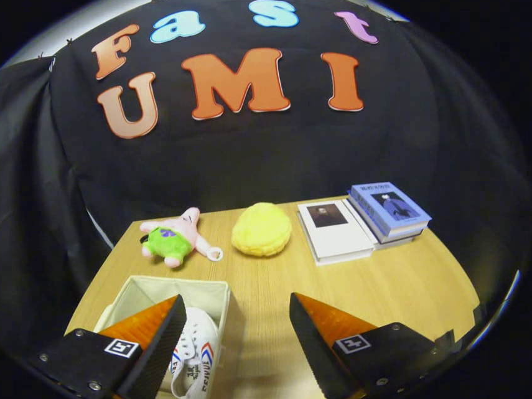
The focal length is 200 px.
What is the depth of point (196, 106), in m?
0.629
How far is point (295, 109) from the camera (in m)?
0.620
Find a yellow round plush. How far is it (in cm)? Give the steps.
Location: (262, 230)
Edge pixels: (236, 221), (289, 239)
Apparent size = √((289 − 236)² + (239 − 221)²) = 56 px
Real size ≈ 14.5 cm
Distance = focal length × real size ÷ apparent size = 200 × 14.5 ÷ 56 = 51.8 cm
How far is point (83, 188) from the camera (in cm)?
82.8
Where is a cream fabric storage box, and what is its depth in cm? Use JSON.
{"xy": [205, 290], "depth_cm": 29.0}
